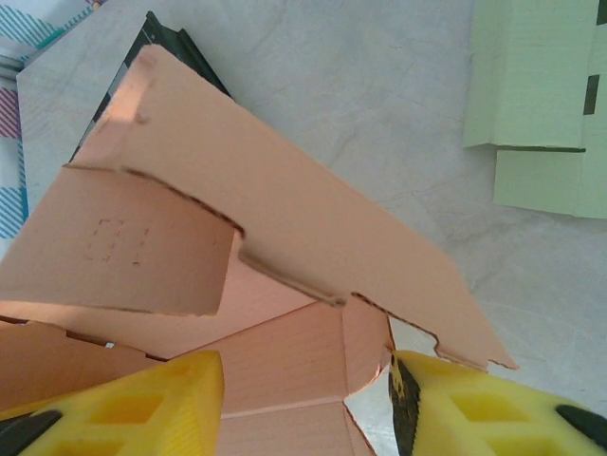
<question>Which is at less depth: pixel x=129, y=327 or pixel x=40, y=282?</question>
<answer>pixel x=40, y=282</answer>
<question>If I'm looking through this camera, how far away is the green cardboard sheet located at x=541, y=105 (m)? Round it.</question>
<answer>0.20</answer>
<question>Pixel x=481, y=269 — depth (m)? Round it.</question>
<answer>0.24</answer>
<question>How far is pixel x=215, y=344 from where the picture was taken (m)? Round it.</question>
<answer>0.19</answer>
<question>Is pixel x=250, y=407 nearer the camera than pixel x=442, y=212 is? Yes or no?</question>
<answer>yes</answer>
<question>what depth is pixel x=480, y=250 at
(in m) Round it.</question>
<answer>0.24</answer>
